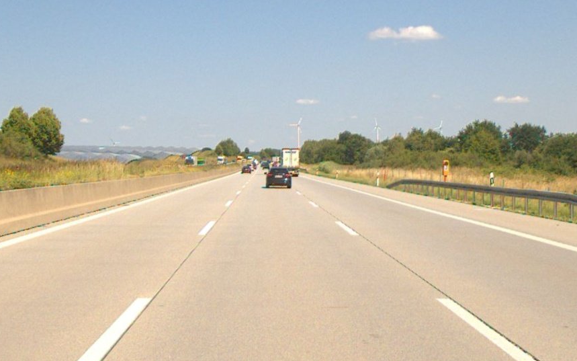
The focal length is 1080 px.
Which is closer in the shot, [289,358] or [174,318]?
[289,358]

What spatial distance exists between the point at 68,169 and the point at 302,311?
1103 inches

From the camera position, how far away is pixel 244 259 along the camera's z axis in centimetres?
1752

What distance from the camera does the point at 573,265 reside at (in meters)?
17.0

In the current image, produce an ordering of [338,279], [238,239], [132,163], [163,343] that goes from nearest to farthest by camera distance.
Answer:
[163,343]
[338,279]
[238,239]
[132,163]

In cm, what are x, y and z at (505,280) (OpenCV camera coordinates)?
(292, 129, 1462)

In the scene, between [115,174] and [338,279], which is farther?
[115,174]

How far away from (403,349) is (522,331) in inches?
65.6

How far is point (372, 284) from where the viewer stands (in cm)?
1405

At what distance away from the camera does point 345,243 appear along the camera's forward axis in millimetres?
21356

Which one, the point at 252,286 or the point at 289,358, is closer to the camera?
the point at 289,358

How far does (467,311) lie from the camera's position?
11460 mm

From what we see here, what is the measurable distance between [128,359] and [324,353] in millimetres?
1586

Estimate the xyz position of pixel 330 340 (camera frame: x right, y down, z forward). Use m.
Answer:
(0.36, 1.33, 9.49)

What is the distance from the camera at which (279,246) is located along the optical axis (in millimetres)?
20208

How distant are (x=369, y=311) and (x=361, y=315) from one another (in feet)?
0.99

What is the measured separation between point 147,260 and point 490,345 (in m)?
8.86

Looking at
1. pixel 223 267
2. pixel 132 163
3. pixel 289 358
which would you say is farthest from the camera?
pixel 132 163

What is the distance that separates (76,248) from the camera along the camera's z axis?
766 inches

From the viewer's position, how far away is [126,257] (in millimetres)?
17892

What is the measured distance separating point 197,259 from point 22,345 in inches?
321

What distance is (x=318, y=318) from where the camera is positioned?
1079 centimetres

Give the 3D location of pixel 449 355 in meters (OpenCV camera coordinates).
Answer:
(1.30, 1.35, 8.78)
